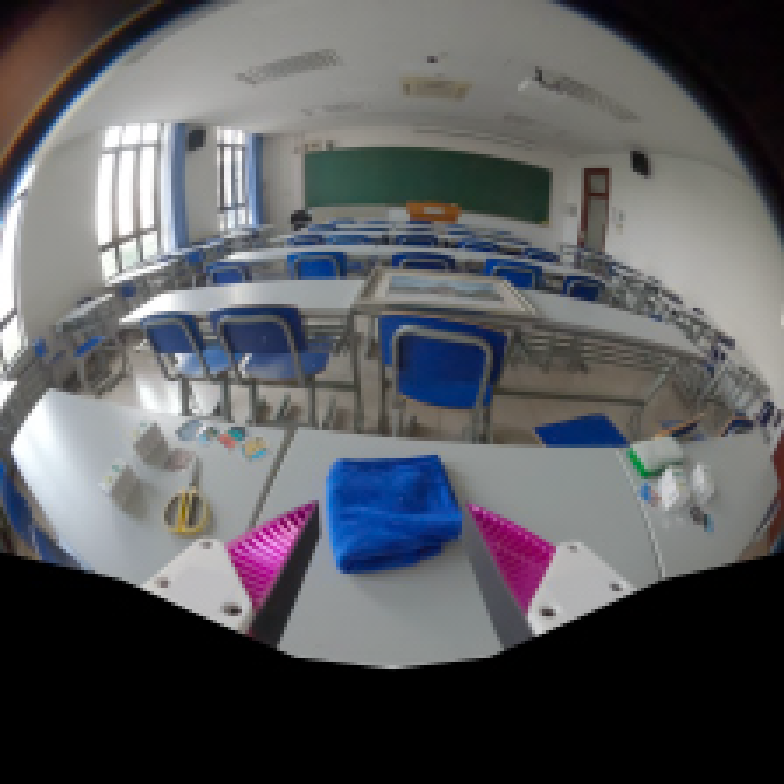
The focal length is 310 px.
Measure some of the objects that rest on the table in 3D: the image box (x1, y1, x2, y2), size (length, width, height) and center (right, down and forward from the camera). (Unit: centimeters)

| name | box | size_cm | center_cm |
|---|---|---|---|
| blue towel | [326, 455, 462, 574] | [16.7, 14.9, 4.2] | [0.1, 14.8, 36.9] |

